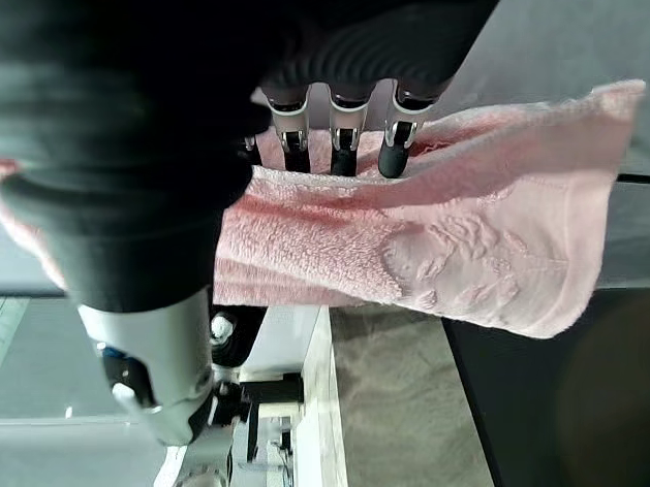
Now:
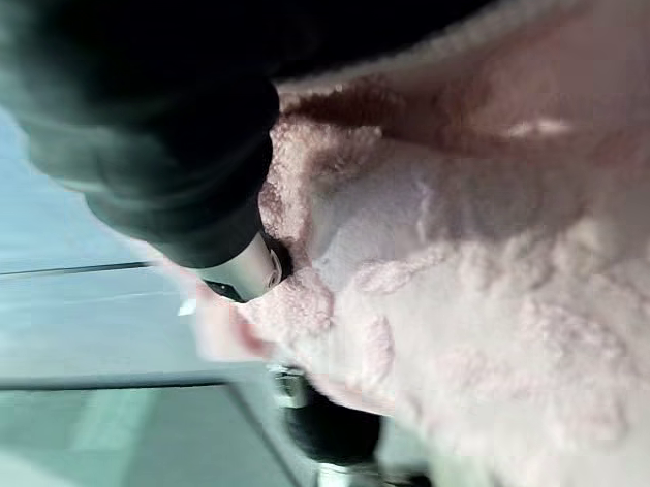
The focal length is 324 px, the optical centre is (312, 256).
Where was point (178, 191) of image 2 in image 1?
on the gripper
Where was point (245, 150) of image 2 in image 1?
on the gripper
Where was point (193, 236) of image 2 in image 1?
on the gripper
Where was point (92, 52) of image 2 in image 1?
on the gripper
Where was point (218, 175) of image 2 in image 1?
on the gripper
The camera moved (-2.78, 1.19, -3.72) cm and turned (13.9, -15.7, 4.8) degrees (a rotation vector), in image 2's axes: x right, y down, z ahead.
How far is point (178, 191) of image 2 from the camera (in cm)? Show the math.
In image 1: it moves with the camera, so can't triangulate
Depth by eye ≈ 7.8 cm
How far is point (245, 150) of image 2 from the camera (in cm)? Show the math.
In image 1: it moves with the camera, so can't triangulate
Depth by eye ≈ 8.3 cm
